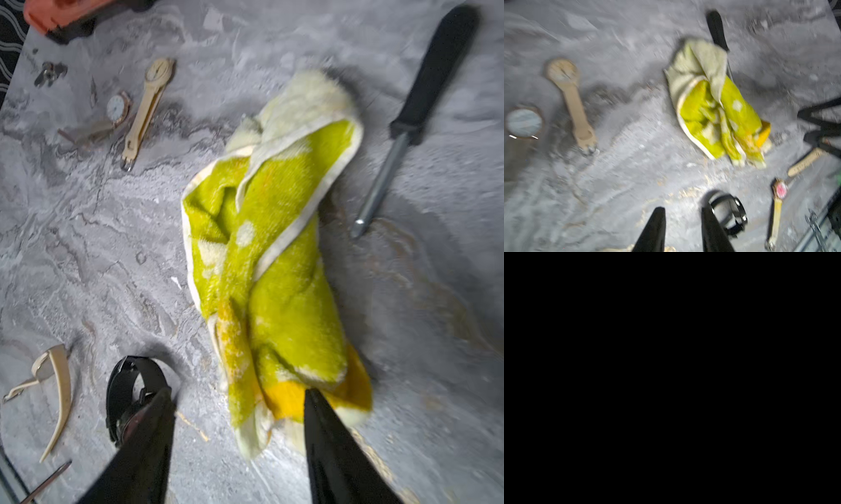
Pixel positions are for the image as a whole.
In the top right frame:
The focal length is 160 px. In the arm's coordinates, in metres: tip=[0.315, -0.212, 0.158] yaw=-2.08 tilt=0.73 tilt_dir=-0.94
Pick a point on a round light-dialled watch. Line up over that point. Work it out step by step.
Round light-dialled watch: at (523, 122)
Where the gripper would land: (649, 182)
Offset right in the image ~ -0.147 m
Offset up in the image ~ 0.072 m
Image right, in the arm's axes = (cos(yaw), sin(yaw)) = (cos(-2.08), sin(-2.08)) = (-0.487, -0.873)
Image up, in the arm's axes = (-sin(yaw), cos(yaw)) = (0.873, -0.487)
Move = offset right * image right + offset up * image up = -0.147 * (-0.487, -0.873) + 0.072 * (0.873, -0.487) = (0.134, 0.093) m
New position = tip + move = (0.315, -0.212) + (0.134, 0.093) = (0.449, -0.119) m
Distance to move = sqrt(0.134**2 + 0.093**2) = 0.163 m
Already lined up (within 0.02 m)? 0.163 >= 0.02, so no
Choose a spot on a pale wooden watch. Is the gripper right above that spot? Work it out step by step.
Pale wooden watch: at (562, 70)
Where the gripper would land: (649, 182)
Offset right in the image ~ -0.116 m
Offset up in the image ~ 0.138 m
Image right, in the arm's axes = (cos(yaw), sin(yaw)) = (cos(-2.08), sin(-2.08)) = (-0.487, -0.873)
Image up, in the arm's axes = (-sin(yaw), cos(yaw)) = (0.873, -0.487)
Move = offset right * image right + offset up * image up = -0.116 * (-0.487, -0.873) + 0.138 * (0.873, -0.487) = (0.177, 0.034) m
New position = tip + move = (0.315, -0.212) + (0.177, 0.034) = (0.492, -0.178) m
Distance to move = sqrt(0.177**2 + 0.034**2) = 0.180 m
Lined up (within 0.02 m)? 0.180 >= 0.02, so no
